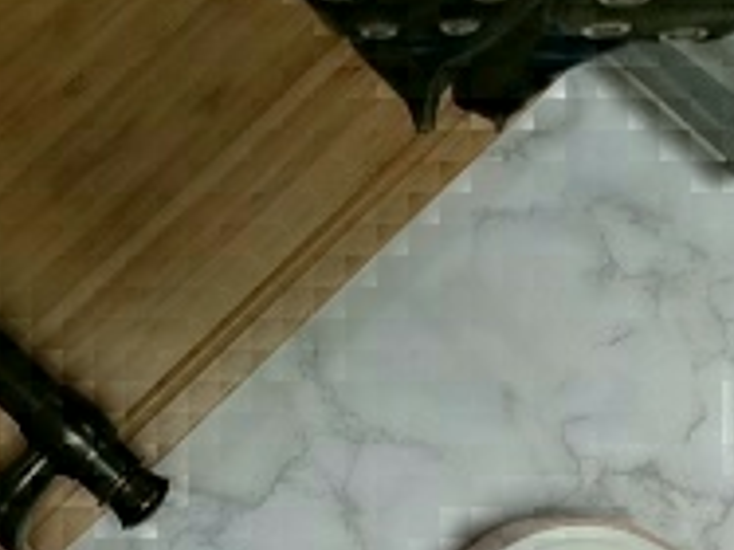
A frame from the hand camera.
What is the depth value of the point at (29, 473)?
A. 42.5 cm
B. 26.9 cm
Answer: A
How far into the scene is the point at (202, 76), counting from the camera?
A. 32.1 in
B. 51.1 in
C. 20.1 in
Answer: C
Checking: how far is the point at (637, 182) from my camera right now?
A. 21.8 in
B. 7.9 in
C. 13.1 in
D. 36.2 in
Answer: A
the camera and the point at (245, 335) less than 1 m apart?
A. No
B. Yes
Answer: B
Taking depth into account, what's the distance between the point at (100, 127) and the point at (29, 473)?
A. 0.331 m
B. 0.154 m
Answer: B
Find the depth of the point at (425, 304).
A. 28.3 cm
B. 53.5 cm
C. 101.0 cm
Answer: B
